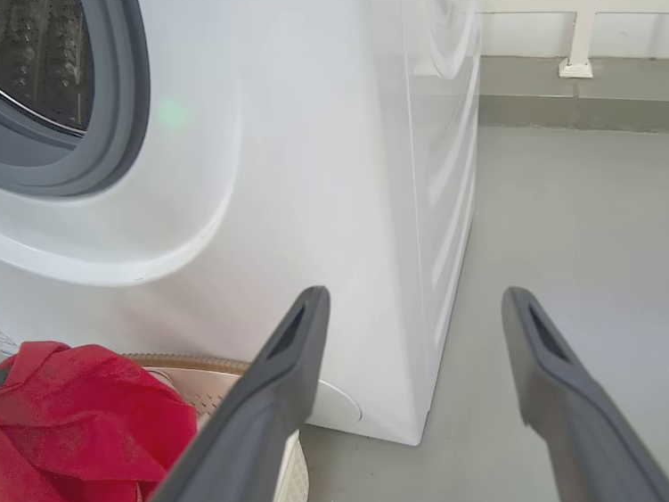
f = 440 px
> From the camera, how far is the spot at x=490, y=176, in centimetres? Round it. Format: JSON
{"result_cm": 87}
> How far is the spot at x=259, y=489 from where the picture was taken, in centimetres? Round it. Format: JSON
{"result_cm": 7}
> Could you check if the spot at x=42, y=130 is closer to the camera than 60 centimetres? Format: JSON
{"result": true}
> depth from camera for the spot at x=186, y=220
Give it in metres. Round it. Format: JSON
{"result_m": 0.35}
